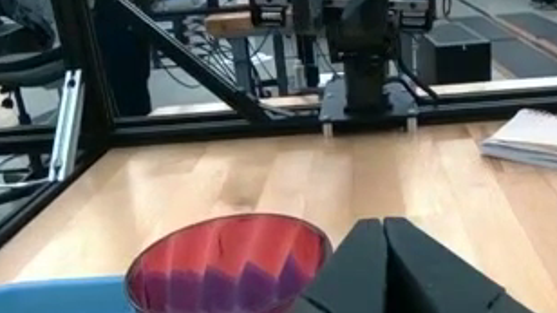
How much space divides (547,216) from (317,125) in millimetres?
357

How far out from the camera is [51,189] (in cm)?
69.4

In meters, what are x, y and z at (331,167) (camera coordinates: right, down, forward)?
(0.063, 0.012, 0.672)

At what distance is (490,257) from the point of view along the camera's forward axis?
44.8 cm

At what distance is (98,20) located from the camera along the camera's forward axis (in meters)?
0.787

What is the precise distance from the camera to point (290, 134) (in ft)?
2.623

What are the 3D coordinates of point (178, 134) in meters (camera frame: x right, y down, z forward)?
(-0.135, -0.030, 0.822)

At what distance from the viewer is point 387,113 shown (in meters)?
0.753

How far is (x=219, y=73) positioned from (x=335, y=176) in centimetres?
23.0

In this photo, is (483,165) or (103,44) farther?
(103,44)

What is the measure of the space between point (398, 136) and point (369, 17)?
22.1 cm

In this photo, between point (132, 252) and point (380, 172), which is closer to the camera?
point (132, 252)

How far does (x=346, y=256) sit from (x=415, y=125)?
694mm

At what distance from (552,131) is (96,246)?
1.651 feet

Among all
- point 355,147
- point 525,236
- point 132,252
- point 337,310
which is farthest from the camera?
point 355,147

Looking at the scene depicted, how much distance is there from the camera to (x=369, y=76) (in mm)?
740

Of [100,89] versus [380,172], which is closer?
[380,172]

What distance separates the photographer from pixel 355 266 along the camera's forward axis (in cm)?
8.1

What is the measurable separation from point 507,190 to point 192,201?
0.320m

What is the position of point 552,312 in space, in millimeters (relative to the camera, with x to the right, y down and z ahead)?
(182, 103, 373)

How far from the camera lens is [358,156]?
0.694 meters

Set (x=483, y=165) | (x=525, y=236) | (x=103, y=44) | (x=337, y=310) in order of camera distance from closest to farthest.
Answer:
(x=337, y=310), (x=525, y=236), (x=483, y=165), (x=103, y=44)

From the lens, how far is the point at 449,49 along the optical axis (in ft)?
8.486
